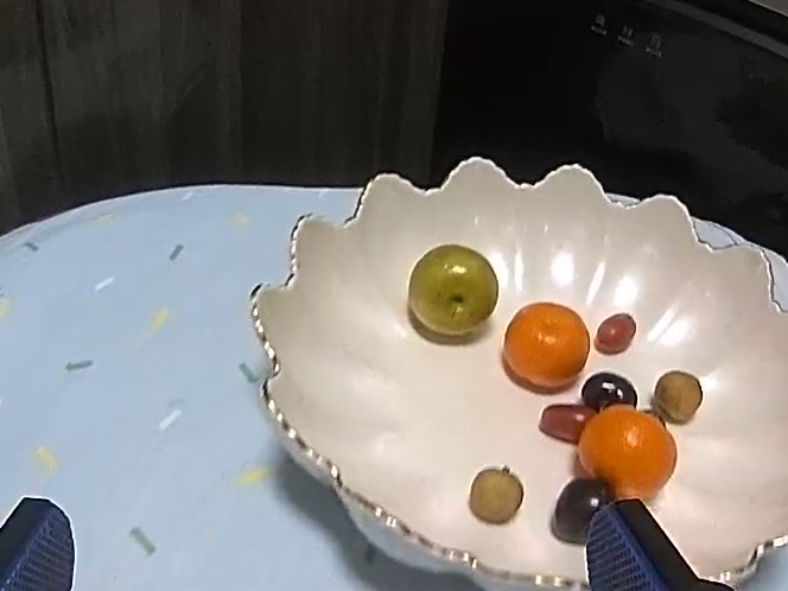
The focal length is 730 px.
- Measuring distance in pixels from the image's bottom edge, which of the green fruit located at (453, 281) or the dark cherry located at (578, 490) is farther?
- the green fruit
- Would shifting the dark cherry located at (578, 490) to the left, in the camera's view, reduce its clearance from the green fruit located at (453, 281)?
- yes
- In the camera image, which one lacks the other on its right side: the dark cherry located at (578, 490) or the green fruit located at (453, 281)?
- the dark cherry
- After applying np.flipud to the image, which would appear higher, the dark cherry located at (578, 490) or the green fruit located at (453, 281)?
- the dark cherry
